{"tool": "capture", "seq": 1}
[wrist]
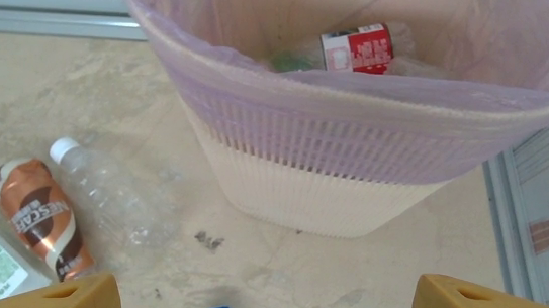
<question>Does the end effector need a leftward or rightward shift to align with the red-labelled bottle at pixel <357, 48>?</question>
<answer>Right.</answer>
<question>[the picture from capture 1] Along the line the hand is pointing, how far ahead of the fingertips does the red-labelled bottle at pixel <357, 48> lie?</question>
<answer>About 0.321 m.</answer>
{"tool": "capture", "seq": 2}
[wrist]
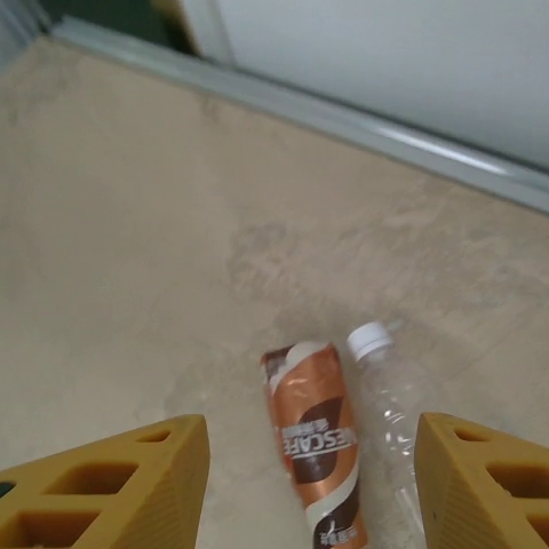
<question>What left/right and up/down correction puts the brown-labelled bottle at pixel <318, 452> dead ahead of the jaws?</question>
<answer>Right by 0.003 m and down by 0.161 m.</answer>
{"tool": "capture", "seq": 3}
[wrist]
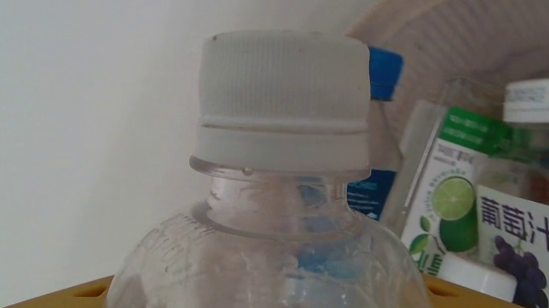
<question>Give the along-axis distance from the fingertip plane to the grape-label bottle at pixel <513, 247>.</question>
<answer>About 0.065 m.</answer>
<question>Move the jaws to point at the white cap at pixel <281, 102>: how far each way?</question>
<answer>Right by 0.002 m and up by 0.051 m.</answer>
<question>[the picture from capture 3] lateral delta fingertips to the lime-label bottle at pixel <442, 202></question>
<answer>Right by 0.089 m.</answer>
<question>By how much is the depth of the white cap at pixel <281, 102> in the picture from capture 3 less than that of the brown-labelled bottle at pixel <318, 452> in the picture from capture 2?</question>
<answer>0.225 m.</answer>
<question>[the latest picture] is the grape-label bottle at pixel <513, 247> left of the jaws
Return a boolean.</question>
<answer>False</answer>
